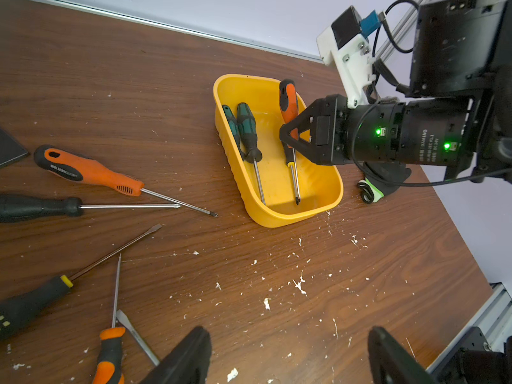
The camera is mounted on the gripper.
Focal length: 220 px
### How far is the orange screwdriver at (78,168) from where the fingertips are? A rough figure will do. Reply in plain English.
29 centimeters away.

